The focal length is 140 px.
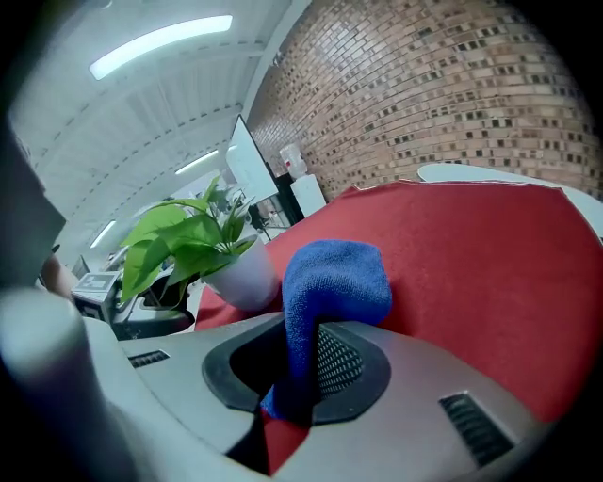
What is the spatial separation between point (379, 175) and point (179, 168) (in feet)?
15.680

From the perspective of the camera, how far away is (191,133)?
241.2cm

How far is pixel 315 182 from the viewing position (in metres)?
1.985

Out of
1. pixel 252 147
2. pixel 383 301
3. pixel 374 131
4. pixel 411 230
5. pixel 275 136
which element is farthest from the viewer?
pixel 275 136

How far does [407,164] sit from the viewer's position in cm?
100.7

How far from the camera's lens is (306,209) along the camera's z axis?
216.0cm

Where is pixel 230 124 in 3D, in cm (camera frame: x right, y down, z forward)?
(-198.2, -340.4, 318.4)

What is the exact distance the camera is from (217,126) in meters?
2.943

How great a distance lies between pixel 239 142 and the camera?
60.12 inches

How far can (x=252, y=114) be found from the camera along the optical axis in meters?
2.355

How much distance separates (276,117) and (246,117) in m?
1.332

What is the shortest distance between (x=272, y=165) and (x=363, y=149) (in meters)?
2.274

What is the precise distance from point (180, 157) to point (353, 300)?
213.76 inches

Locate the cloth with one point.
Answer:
[330, 278]

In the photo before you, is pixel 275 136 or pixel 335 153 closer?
pixel 335 153

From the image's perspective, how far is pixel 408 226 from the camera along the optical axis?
211 millimetres

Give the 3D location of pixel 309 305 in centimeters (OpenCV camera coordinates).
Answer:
(0.6, 3.9, 8.3)

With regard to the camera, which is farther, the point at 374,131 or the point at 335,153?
the point at 335,153
